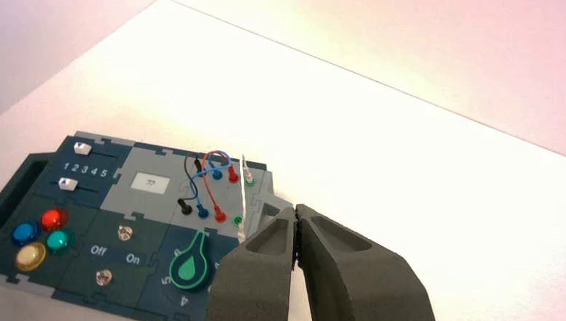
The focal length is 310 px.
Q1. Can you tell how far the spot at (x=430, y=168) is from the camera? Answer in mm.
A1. 498

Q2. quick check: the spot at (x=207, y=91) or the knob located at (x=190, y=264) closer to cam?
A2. knob located at (x=190, y=264)

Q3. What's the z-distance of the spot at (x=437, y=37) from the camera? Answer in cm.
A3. 47.9

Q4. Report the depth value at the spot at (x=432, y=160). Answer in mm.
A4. 507

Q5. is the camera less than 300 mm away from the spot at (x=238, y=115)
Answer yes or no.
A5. no

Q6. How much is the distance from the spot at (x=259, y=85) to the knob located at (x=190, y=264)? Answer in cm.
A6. 38.2

